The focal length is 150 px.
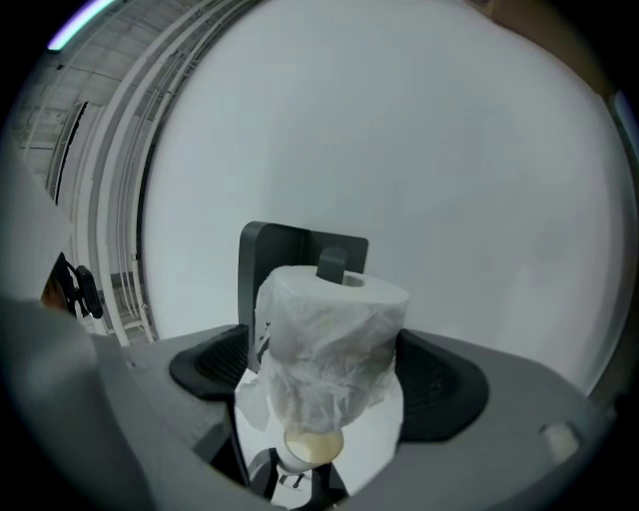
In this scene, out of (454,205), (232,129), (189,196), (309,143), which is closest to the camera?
(454,205)

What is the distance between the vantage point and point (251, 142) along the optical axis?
255 millimetres

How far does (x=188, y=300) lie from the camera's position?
39.7cm

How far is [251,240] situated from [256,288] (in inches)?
1.81

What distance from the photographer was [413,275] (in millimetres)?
166

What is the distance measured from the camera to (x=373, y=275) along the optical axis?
0.603 feet

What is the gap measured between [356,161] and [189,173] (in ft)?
1.77

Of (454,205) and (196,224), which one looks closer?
(454,205)

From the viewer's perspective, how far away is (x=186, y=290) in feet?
1.30

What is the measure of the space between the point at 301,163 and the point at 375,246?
0.561ft

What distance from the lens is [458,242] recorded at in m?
0.14

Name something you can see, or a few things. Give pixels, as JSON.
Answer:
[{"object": "roll", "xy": [329, 340]}]

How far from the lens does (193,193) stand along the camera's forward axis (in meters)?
0.35

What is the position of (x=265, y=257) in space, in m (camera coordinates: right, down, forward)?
(-0.054, 0.004, 0.143)

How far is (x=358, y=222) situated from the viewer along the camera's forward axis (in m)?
0.19

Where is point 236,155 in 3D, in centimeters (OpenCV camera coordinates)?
(-18.6, -21.9, 27.2)

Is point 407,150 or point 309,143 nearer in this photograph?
point 407,150

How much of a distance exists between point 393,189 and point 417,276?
0.11 metres
